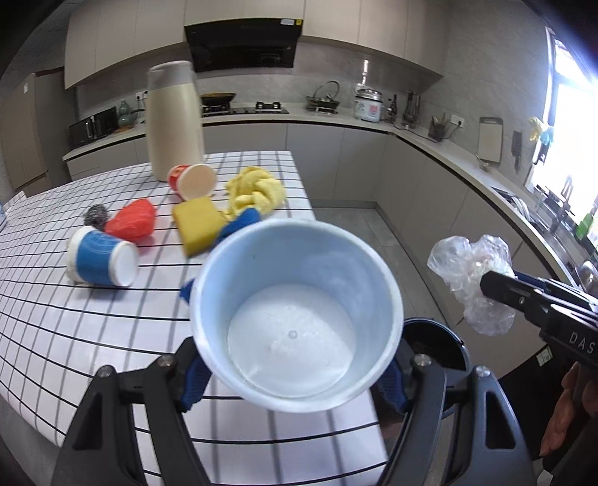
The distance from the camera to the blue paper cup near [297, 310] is eleven centimetres.
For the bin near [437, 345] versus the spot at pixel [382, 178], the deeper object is the spot at pixel [382, 178].
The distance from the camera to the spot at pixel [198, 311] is seven centimetres.
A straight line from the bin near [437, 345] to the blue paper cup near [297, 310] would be fifty-two centimetres long.
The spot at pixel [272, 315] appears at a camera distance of eleven centimetres.
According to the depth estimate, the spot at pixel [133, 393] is six centimetres from the camera.
